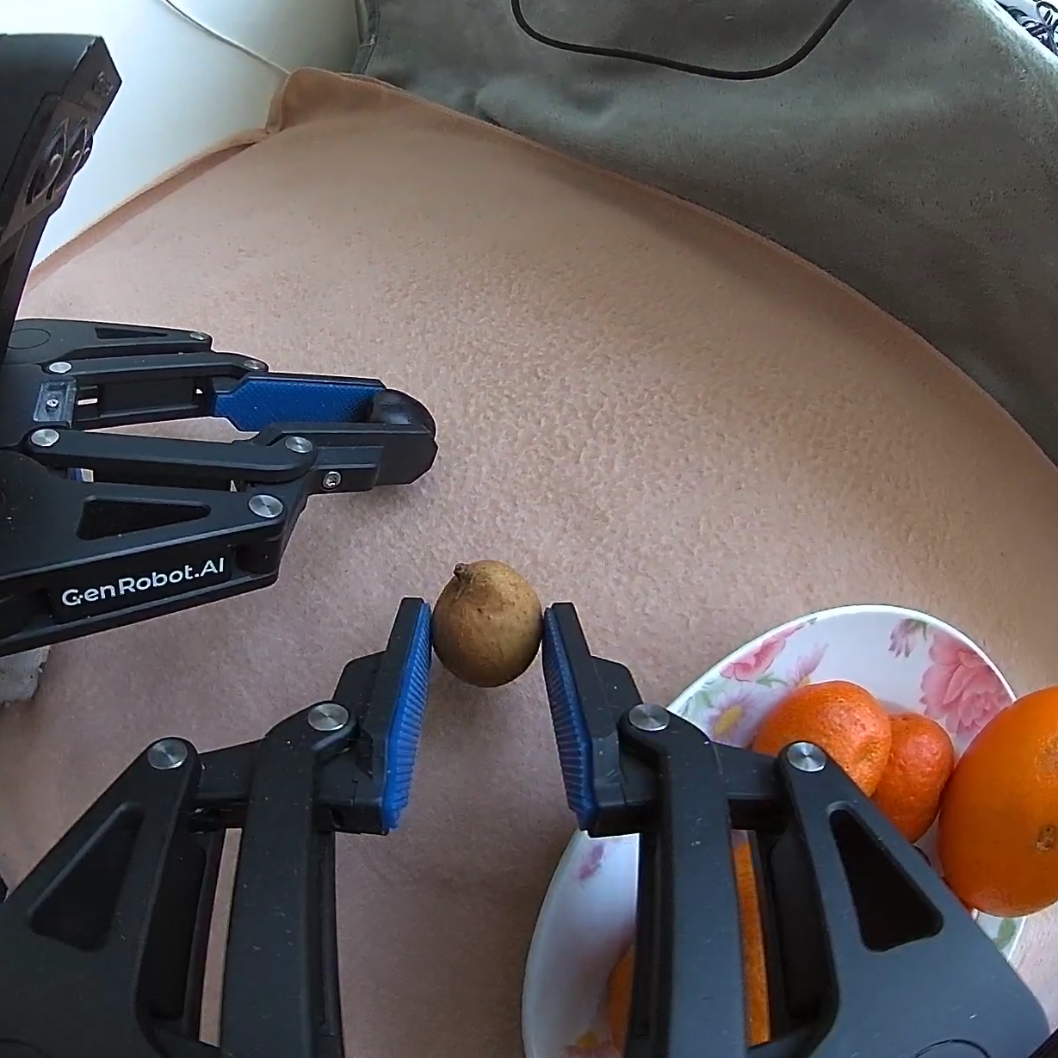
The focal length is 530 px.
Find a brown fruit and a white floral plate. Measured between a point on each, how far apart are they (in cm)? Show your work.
Brown fruit: pixel (488, 613), depth ≈ 12.1 cm
White floral plate: pixel (909, 659), depth ≈ 11.2 cm
Gap across the image ≈ 12.7 cm
Depth gap = 12.1 - 11.2 = 0.9 cm
Distance = √(gap across the image² + depth gap²) = √(12.7² + 0.9²) = 12.7 cm
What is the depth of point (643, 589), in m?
0.153
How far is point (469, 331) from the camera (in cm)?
20.9
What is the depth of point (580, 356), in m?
0.200
